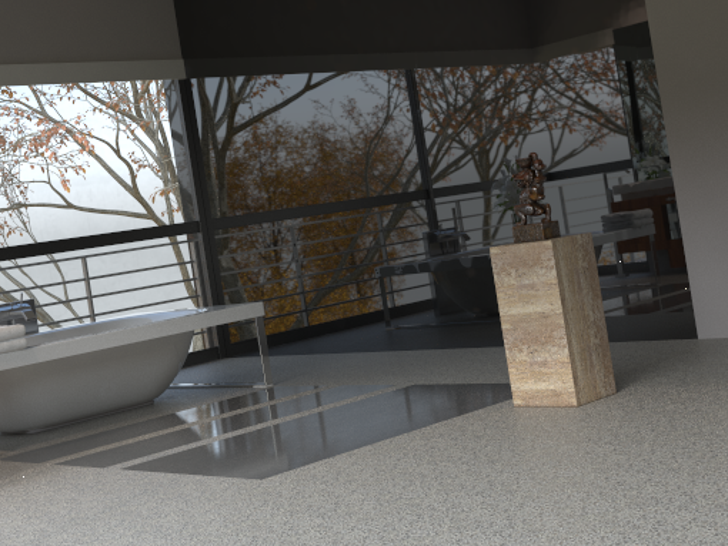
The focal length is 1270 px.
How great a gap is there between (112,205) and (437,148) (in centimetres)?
403

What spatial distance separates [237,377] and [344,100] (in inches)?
78.0

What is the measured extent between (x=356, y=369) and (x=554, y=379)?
2.51 metres

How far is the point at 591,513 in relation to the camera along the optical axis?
3.59 meters

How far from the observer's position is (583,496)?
379 cm

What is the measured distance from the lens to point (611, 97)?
7.07 metres

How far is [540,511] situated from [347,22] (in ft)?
17.3

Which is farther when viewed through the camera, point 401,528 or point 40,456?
point 40,456

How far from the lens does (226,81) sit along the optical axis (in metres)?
9.31

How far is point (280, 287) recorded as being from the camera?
30.2 feet

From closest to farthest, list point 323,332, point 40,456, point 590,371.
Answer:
point 590,371
point 40,456
point 323,332

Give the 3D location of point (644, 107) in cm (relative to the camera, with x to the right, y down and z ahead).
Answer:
(151, -90, 694)

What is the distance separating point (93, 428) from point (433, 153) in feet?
9.07

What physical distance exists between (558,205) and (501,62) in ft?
3.04

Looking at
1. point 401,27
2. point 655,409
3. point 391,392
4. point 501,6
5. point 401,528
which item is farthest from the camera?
point 401,27

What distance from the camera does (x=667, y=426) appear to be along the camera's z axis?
15.3ft

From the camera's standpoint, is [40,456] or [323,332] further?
[323,332]

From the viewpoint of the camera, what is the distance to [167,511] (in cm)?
439

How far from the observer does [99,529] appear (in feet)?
13.9

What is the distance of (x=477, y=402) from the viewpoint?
5.82 m

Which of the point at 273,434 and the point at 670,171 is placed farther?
the point at 670,171

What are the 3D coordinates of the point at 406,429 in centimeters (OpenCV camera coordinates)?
(17, 66, 537)

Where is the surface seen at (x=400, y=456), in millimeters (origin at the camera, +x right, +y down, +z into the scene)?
(132, 686, 4789)
